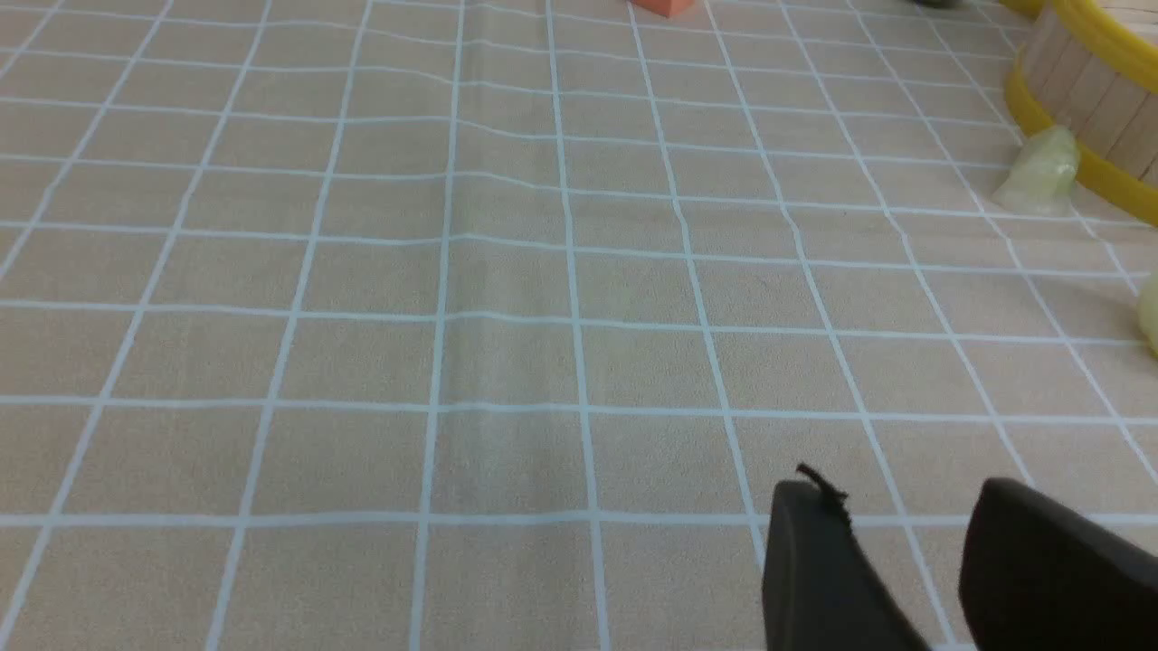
[request] Stitching this image onto the left end of a panorama, would the dumpling sit nearer the stitch line than the far edge?
A) yes
B) no
[reply] A) yes
[request] Suppose a half-photo thumbnail must include the dumpling. Which half, left or right, should it show?
A) right
B) left
[reply] A) right
